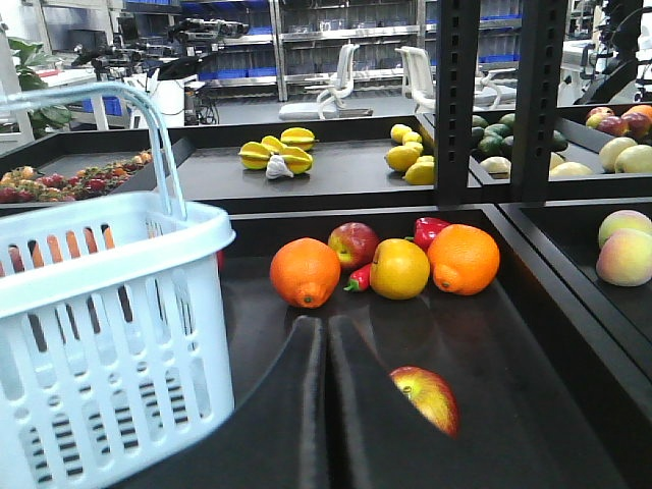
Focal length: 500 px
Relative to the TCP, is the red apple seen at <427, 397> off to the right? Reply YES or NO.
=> YES.
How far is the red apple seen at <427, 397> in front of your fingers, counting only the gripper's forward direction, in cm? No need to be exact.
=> 22 cm.
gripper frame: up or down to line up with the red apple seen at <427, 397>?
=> Down.
